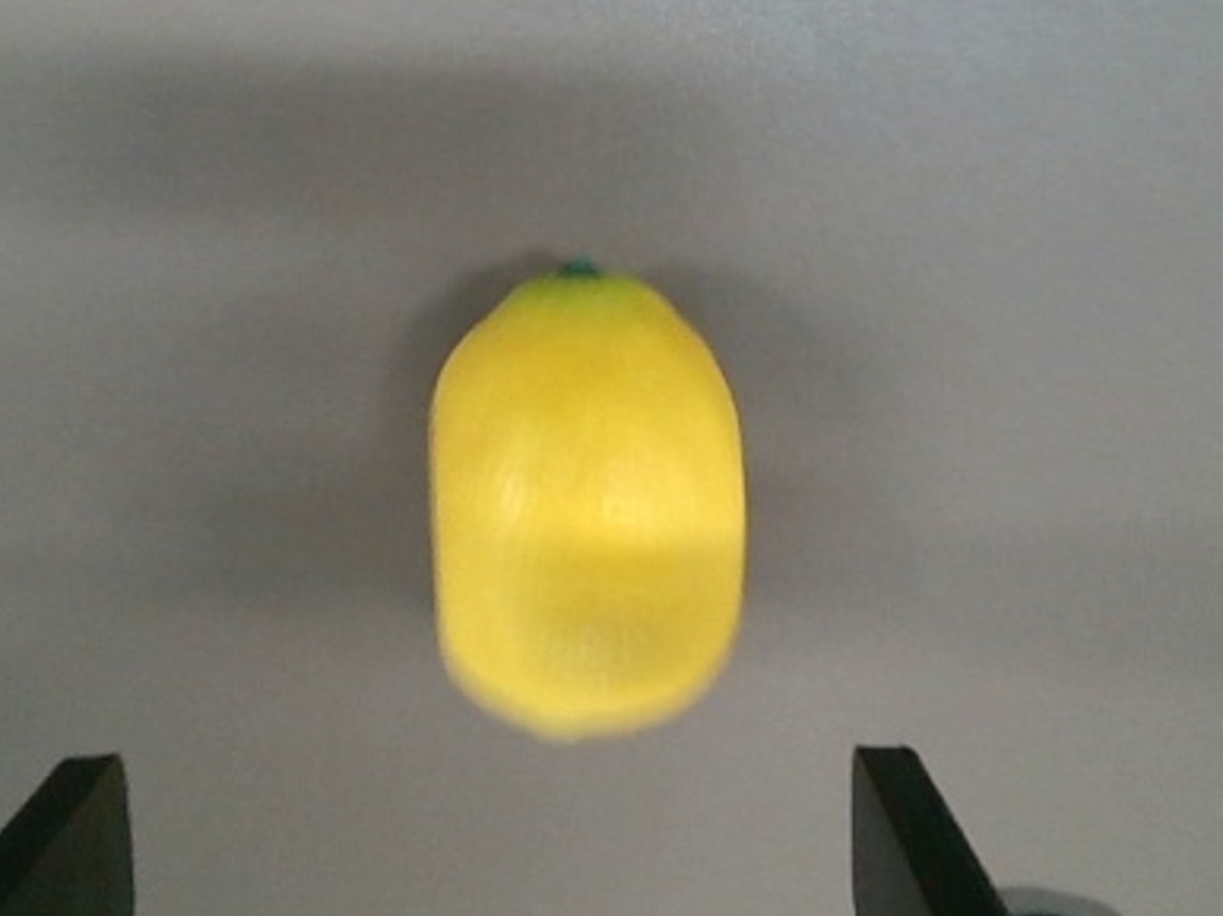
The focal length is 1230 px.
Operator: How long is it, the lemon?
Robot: 3.4 in
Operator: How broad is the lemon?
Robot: 2.2 in
